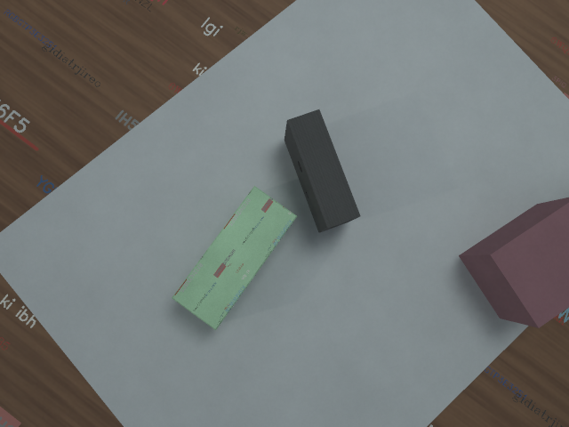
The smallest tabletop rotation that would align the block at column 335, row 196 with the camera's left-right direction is 70 deg.
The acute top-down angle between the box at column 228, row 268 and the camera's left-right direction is 55 deg.
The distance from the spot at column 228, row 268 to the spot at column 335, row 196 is 8.7 cm.
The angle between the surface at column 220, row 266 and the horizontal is 0 deg.
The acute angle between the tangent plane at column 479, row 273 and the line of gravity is 0 deg.
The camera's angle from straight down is 7 deg.
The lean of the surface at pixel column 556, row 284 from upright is 90 deg.
